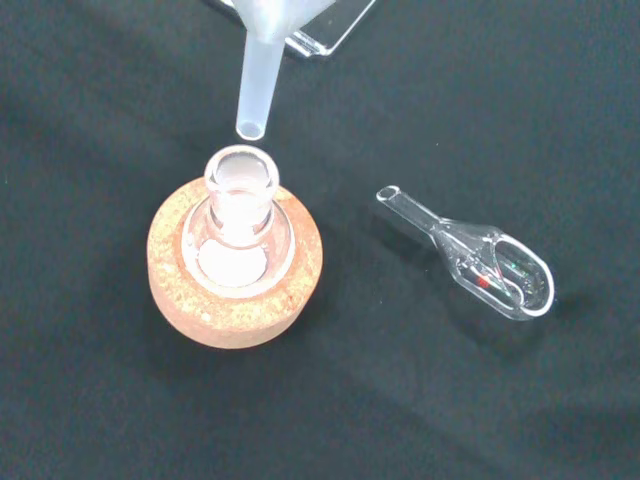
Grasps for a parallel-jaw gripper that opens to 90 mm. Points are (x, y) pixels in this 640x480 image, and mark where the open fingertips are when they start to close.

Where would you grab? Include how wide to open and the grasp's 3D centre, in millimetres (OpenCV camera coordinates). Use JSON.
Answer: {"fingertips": [[146, 179], [315, 194]], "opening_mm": 69, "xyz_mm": [-37, -22, 253]}

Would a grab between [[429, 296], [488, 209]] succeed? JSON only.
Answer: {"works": true}

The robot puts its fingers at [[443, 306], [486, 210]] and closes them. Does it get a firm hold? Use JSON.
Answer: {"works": true}

